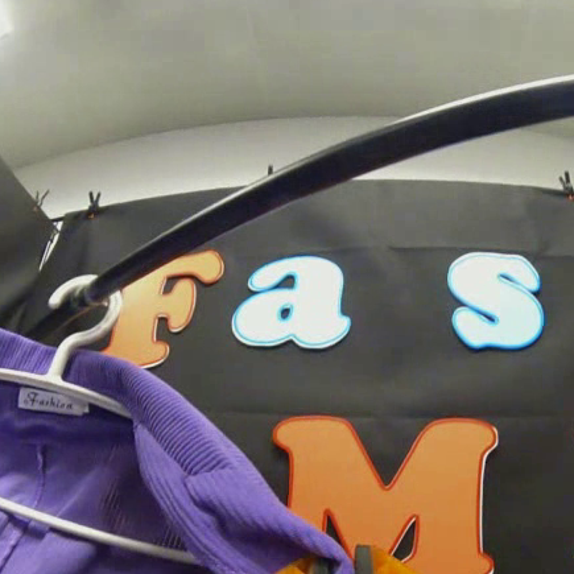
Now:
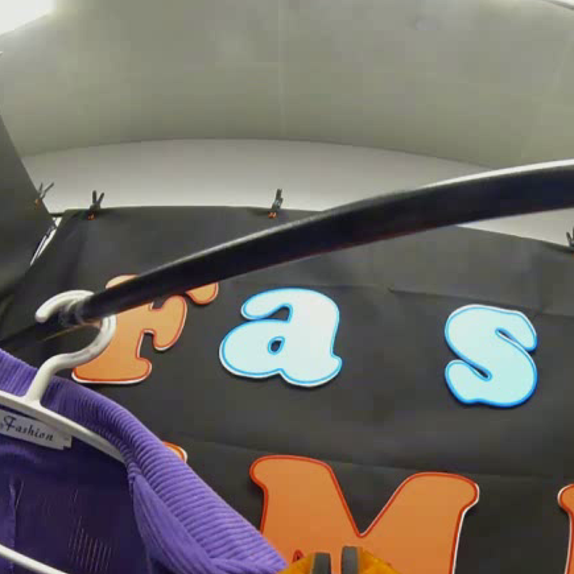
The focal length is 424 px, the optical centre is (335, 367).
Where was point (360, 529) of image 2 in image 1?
[385, 482]
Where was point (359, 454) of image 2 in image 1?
[376, 408]
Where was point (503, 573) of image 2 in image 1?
[530, 517]
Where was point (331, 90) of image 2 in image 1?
[308, 65]
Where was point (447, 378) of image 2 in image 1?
[455, 326]
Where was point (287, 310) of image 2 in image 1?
[292, 278]
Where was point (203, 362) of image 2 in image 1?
[217, 337]
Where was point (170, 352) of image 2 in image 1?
[185, 333]
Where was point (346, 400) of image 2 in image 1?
[358, 357]
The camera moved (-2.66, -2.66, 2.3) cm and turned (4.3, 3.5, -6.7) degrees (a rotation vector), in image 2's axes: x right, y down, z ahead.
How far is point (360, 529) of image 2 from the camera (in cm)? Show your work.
Same point in image 1: (385, 482)
Lens distortion: too large to triangulate
Depth ≈ 63.4 cm
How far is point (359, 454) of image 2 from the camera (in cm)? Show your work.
Same point in image 1: (376, 408)
Lens distortion: too large to triangulate
Depth ≈ 70.2 cm
